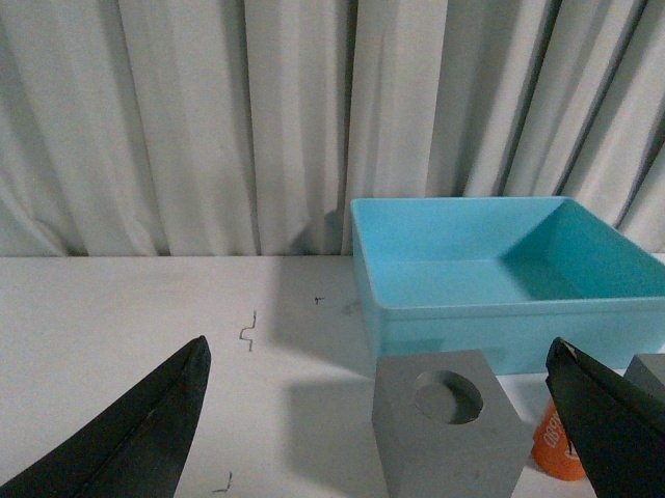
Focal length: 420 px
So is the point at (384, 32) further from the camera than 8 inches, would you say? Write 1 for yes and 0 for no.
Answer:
1
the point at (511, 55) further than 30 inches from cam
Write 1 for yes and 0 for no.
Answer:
0
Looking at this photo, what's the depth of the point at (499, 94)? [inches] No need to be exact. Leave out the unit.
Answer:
20
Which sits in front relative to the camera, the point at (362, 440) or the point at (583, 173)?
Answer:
point at (362, 440)
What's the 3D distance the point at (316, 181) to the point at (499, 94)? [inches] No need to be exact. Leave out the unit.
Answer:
10
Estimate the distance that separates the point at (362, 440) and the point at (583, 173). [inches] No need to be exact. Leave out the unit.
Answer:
19
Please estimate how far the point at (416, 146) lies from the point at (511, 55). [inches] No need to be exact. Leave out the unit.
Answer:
6
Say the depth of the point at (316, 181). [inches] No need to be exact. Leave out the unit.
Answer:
22
